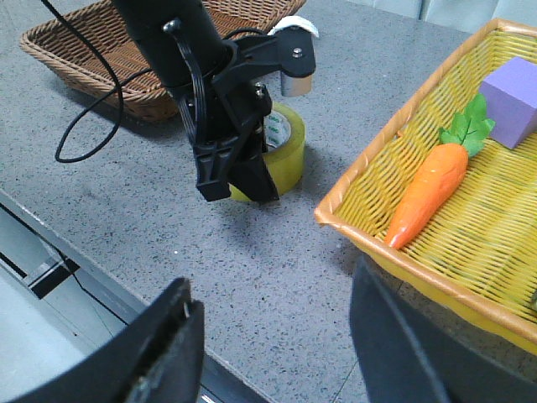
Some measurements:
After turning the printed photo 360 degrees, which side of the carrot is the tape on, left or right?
left
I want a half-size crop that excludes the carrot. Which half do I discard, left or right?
right
